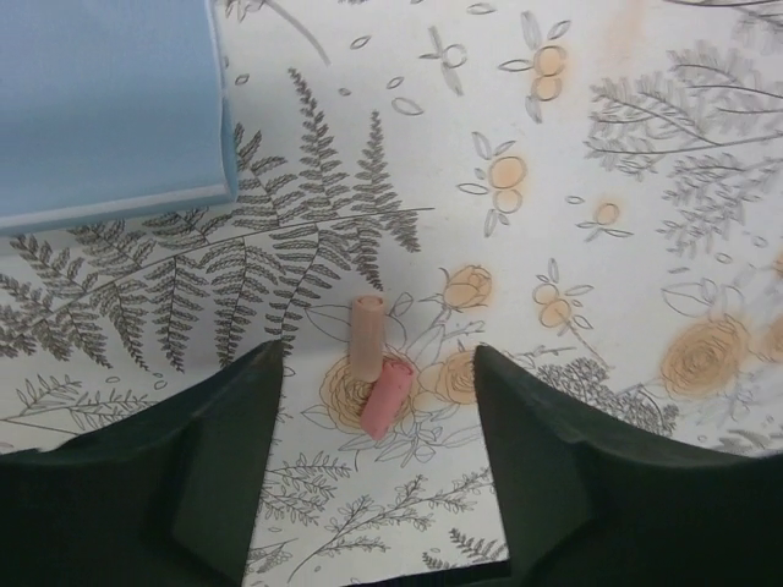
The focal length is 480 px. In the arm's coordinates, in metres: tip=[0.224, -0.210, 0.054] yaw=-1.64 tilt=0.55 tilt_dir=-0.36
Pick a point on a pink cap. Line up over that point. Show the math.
Pink cap: at (389, 394)
Going straight down, the gripper lands at: (365, 320)
Gap right in the image ≈ 0.009 m
Gap up in the image ≈ -0.032 m
Image right, in the arm's axes = (cos(yaw), sin(yaw)) = (cos(-1.64), sin(-1.64)) = (-0.069, -0.998)
Image up, in the arm's axes = (-sin(yaw), cos(yaw)) = (0.998, -0.069)
Move = gap right * image right + gap up * image up = 0.009 * (-0.069, -0.998) + (-0.032) * (0.998, -0.069) = (-0.033, -0.007) m
Goal = tip + move = (0.224, -0.210) + (-0.033, -0.007) = (0.191, -0.217) m
Distance to move = sqrt((-0.033)^2 + (-0.007)^2) = 0.034 m
Lined up before moving (within 0.02 m)? 0.034 >= 0.02, so no
